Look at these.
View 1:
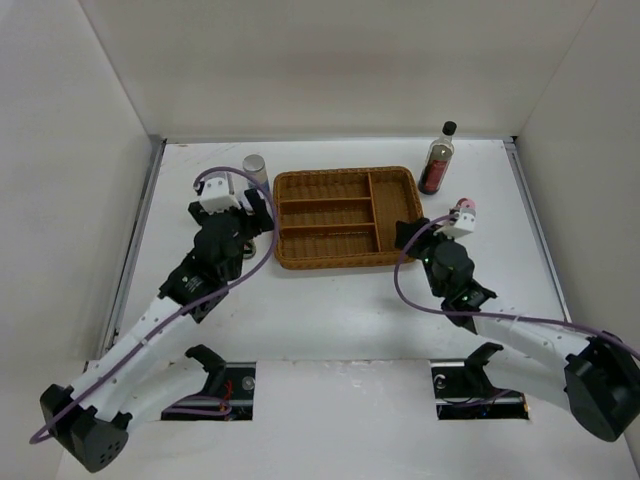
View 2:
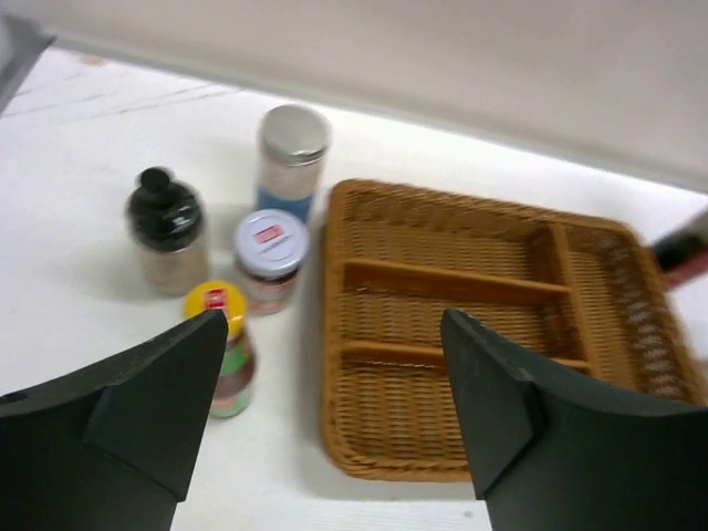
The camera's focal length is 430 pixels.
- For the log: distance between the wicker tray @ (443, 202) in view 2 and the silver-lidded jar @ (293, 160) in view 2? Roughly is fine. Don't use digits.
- Two hundred millimetres.
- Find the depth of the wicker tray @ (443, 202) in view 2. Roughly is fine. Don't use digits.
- Four hundred eighty-two millimetres.
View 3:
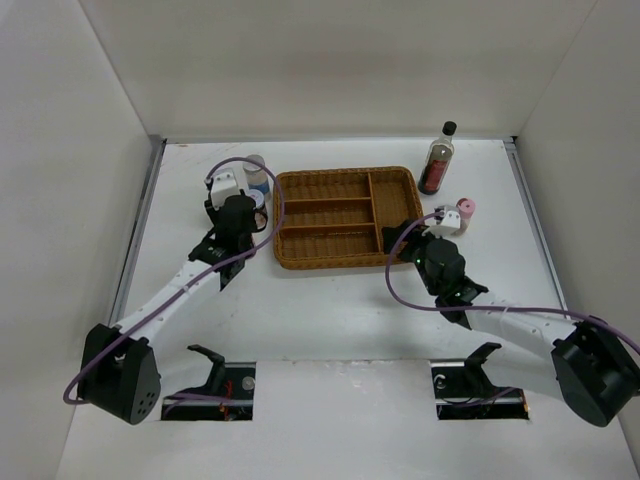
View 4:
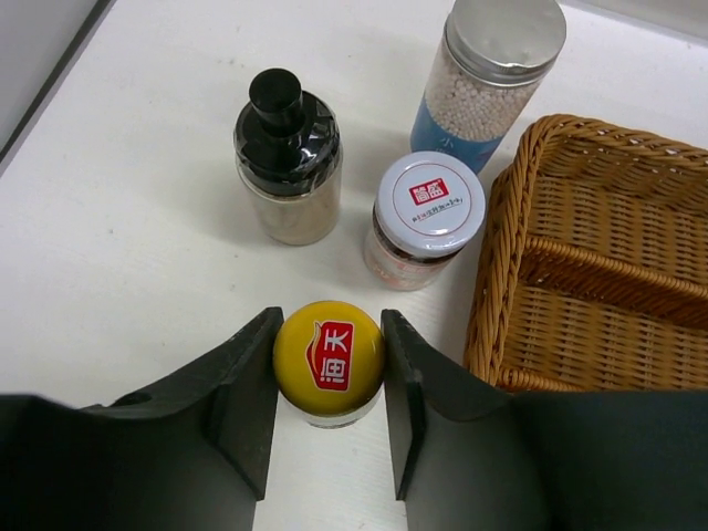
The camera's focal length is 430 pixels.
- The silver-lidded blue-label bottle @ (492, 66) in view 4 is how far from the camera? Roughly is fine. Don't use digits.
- Two hundred four millimetres.
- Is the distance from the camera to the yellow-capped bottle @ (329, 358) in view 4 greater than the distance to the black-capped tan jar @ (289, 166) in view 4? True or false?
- False.
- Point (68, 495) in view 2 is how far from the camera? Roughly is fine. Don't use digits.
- Seventy millimetres.
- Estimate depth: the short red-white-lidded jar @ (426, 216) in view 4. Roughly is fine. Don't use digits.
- Two hundred thirty-nine millimetres.
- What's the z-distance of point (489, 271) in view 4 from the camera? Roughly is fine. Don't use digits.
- Two hundred seventy-nine millimetres.
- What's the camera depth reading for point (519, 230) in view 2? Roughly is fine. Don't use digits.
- Five hundred twenty-one millimetres.
